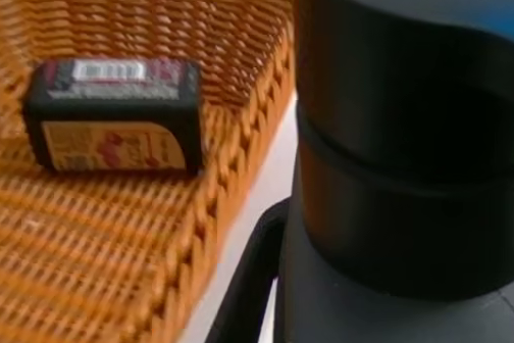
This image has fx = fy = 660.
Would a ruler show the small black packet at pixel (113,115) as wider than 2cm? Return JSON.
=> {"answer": true}
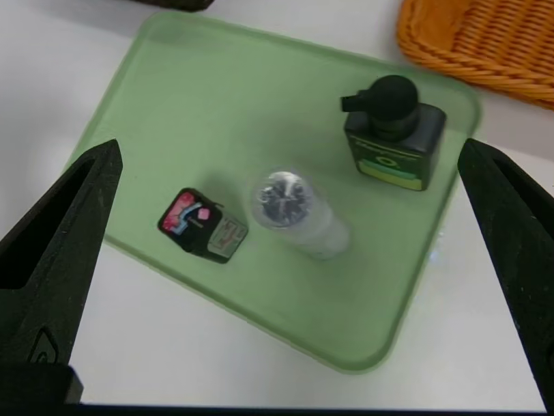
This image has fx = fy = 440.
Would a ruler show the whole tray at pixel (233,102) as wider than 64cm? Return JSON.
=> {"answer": false}
